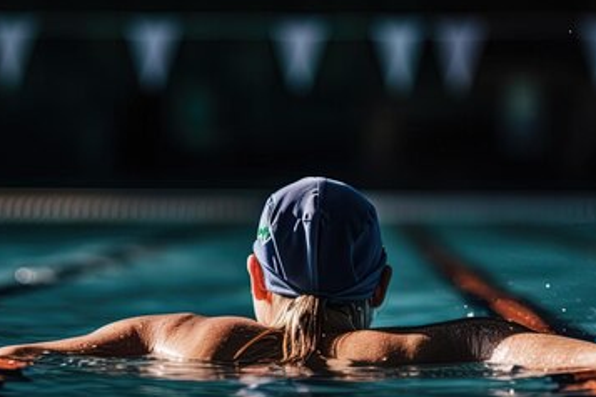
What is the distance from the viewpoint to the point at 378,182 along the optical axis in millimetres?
18152

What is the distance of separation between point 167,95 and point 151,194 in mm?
6628

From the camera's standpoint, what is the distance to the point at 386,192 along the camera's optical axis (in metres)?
16.2

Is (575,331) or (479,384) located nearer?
(479,384)

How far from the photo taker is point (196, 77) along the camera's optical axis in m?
21.3

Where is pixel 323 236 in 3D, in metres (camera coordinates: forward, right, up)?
(3.56, 0.05, -0.08)

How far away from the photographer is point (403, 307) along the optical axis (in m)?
6.89

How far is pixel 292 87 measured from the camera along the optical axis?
21.4 metres

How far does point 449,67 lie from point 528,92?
1027 mm

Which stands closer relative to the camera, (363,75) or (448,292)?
(448,292)

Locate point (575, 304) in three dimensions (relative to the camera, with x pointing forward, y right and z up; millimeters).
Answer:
(6737, 1124, -430)

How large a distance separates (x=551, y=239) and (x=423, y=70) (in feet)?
32.3

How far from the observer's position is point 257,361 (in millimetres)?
3909

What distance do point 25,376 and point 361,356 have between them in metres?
0.84

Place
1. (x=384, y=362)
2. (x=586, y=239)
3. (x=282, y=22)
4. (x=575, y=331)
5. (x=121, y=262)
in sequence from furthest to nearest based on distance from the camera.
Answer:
(x=282, y=22), (x=586, y=239), (x=121, y=262), (x=575, y=331), (x=384, y=362)

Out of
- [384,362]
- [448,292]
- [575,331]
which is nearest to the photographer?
[384,362]

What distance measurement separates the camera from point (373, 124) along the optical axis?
21.1 metres

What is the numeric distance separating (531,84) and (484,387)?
671 inches

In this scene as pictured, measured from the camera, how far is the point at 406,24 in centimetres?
1998

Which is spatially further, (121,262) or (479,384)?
(121,262)

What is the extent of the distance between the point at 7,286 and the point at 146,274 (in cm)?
116

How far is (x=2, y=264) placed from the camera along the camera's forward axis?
9.27 metres

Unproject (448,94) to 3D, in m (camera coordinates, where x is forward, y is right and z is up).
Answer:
(20.91, 1.88, 1.31)
